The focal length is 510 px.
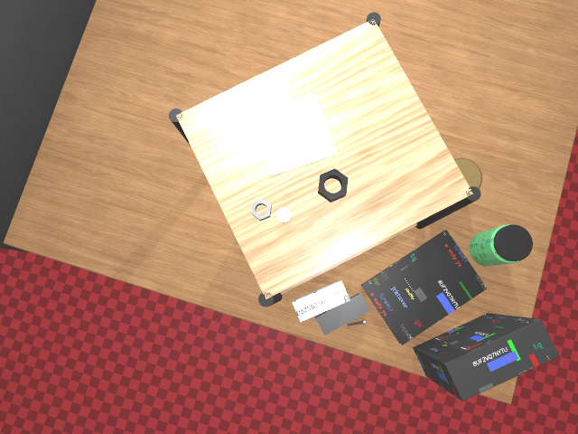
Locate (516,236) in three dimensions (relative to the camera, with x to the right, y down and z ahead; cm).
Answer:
(39.2, 3.4, 88.4)

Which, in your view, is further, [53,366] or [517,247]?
[53,366]

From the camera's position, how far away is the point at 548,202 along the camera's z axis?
40.68 inches

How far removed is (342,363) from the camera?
1.74 meters

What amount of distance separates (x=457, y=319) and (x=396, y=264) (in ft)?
0.54

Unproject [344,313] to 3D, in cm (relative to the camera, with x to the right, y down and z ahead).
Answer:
(10.5, 18.2, 96.7)

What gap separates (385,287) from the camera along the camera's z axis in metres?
0.99

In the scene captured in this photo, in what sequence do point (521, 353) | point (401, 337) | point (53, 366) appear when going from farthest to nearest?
point (53, 366)
point (401, 337)
point (521, 353)

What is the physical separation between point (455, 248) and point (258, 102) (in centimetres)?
50.7

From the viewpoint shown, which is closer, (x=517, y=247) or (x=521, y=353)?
(x=521, y=353)

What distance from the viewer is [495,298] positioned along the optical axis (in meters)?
1.01

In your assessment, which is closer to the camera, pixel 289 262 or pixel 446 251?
pixel 289 262

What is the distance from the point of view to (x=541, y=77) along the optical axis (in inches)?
42.17

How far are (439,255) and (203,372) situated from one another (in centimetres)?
104.9

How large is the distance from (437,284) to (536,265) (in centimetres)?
20.8

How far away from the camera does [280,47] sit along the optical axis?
1.09 meters

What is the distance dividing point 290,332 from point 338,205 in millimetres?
388

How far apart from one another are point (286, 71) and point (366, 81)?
116mm

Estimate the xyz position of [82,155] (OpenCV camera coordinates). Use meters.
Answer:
(-0.432, -0.129, 1.071)

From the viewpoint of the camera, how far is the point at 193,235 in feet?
3.42

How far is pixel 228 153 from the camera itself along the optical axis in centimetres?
72.8

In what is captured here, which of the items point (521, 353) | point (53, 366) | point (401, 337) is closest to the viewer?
point (521, 353)

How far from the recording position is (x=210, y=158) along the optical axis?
72.8 cm
